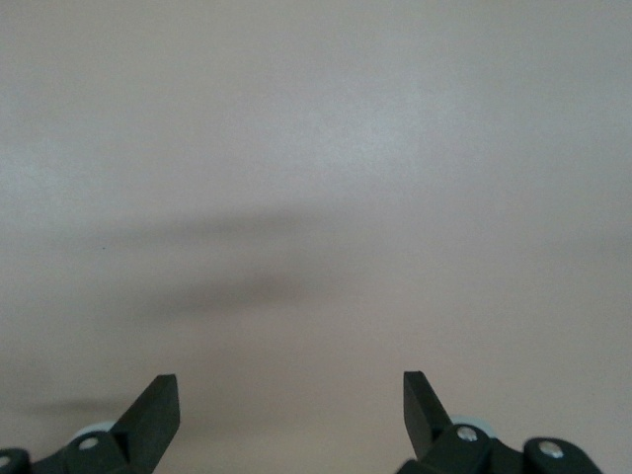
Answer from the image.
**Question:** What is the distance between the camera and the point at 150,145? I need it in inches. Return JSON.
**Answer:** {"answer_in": 20.0}

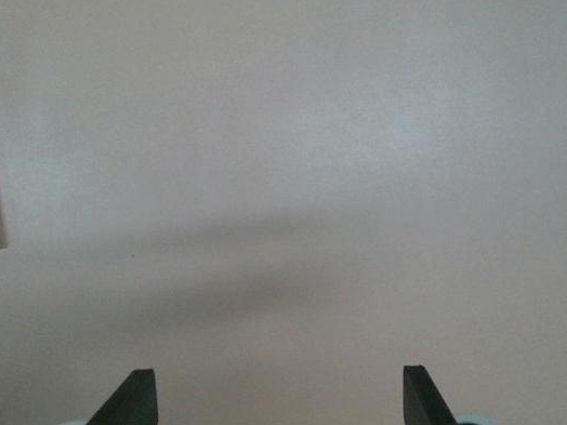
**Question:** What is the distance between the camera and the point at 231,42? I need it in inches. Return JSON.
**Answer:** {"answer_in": 21.7}

